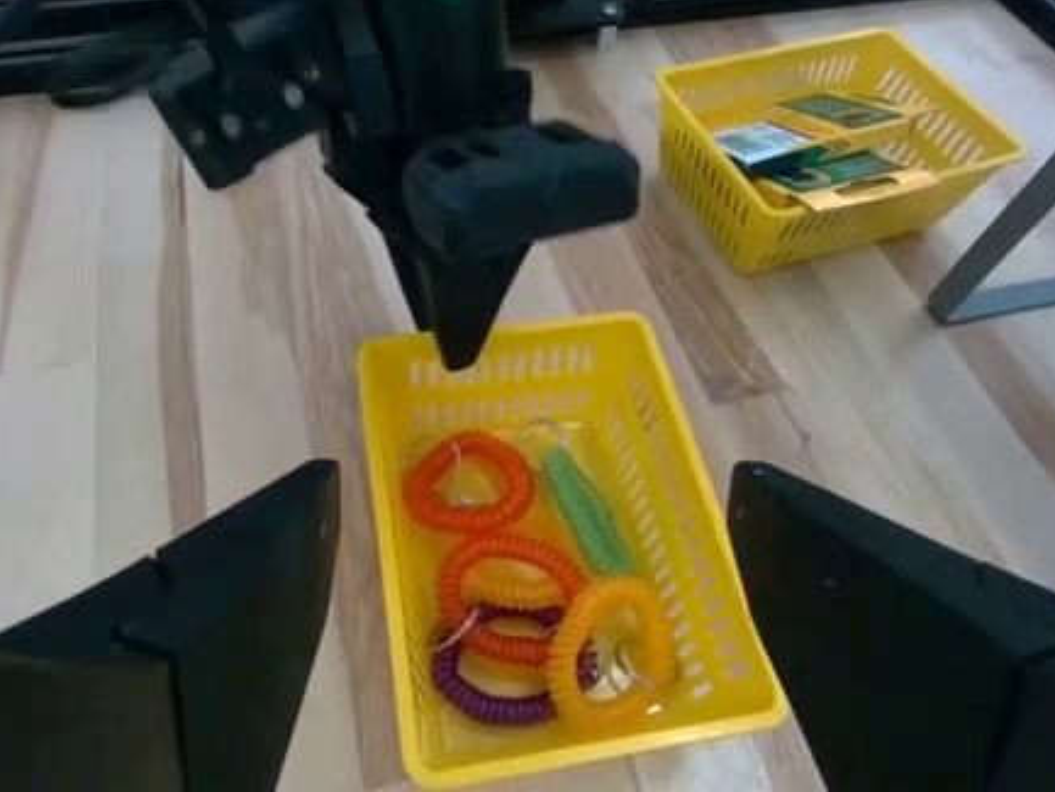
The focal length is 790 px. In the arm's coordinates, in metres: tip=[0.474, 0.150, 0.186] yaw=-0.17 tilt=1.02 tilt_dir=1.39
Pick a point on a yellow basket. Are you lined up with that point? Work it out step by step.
Yellow basket: pixel (863, 62)
Where the gripper would land if lowered straight down: (484, 763)
Error right in the picture ≈ 0.216 m
Error up in the picture ≈ 0.352 m
Picture right, in the arm's axes = (cos(yaw), sin(yaw)) = (cos(-0.17), sin(-0.17)) = (0.986, -0.169)
Picture up, in the arm's axes = (-sin(yaw), cos(yaw)) = (0.169, 0.986)
Move = error right × picture right + error up × picture up = 0.216 × (0.986, -0.169) + 0.352 × (0.169, 0.986) = (0.272, 0.311) m
New position = tip + move = (0.474, 0.150) + (0.272, 0.311) = (0.746, 0.461) m
Length of the move = √(0.272² + 0.311²) = 0.413 m
Lined up (within 0.02 m)? 0.413 ≥ 0.02, so no
